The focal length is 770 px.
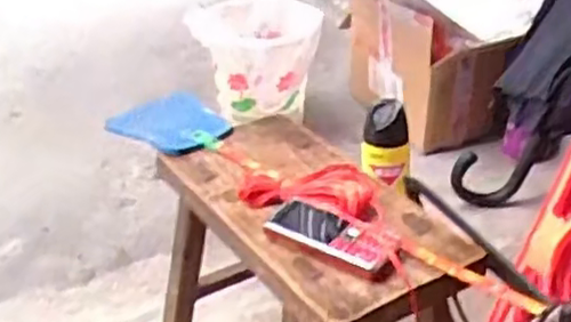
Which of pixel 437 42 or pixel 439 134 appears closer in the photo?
pixel 437 42

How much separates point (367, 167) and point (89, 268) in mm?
476

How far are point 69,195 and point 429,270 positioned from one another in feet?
2.800

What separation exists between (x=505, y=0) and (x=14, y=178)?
2.961 ft

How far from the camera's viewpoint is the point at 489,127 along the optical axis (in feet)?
4.707

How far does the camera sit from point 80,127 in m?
1.606

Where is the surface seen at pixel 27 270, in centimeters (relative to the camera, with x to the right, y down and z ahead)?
(-39.6, 16.8, 118.1)

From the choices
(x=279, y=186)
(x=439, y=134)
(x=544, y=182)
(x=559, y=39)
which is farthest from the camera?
(x=439, y=134)

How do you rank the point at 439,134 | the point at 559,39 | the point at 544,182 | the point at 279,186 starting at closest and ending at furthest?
the point at 279,186
the point at 559,39
the point at 544,182
the point at 439,134

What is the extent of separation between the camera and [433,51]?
1291 mm

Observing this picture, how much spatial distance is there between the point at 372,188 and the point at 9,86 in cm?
114.5

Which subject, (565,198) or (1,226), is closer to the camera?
(565,198)

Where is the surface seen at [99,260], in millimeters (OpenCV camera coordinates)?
(-294, 158, 1219)

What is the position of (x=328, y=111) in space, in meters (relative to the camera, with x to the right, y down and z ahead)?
(0.082, -0.095, 1.479)

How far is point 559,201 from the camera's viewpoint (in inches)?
35.46

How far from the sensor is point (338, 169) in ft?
2.577

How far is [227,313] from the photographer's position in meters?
1.087

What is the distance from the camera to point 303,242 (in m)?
0.714

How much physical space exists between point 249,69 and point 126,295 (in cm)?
48.4

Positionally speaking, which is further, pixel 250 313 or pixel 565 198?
pixel 250 313

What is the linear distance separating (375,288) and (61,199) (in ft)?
2.716

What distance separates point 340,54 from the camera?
1.576 m

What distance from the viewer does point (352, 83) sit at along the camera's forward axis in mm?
1656
